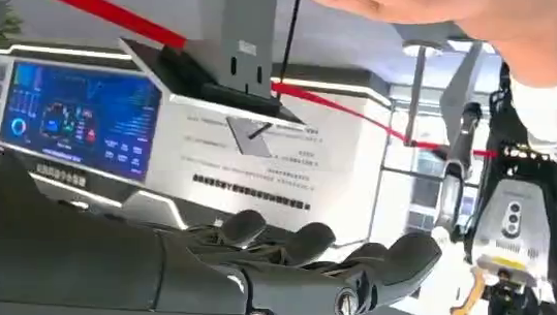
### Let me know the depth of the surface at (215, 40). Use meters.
1.14 m

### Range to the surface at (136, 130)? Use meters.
6.19 m

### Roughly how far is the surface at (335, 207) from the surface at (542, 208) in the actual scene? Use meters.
3.39 m

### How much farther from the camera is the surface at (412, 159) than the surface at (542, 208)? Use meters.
3.42 m

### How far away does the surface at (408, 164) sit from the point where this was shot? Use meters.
5.03 m

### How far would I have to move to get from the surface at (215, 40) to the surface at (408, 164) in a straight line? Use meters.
4.24 m

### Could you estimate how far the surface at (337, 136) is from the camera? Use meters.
4.90 m

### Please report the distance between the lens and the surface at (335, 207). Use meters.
4.95 m

